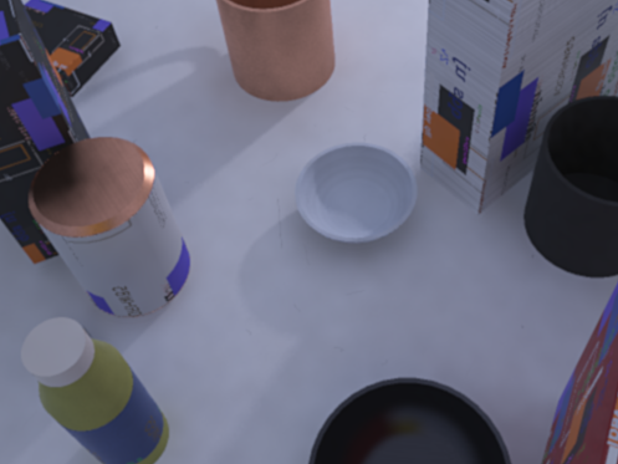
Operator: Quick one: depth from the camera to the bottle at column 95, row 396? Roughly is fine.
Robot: Approx. 38 cm
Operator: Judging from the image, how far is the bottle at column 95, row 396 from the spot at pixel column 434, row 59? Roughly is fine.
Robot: Approx. 28 cm
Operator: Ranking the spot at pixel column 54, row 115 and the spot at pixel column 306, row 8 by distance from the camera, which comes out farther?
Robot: The spot at pixel column 306, row 8
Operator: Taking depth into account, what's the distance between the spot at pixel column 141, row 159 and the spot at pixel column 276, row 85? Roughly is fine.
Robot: Approx. 18 cm
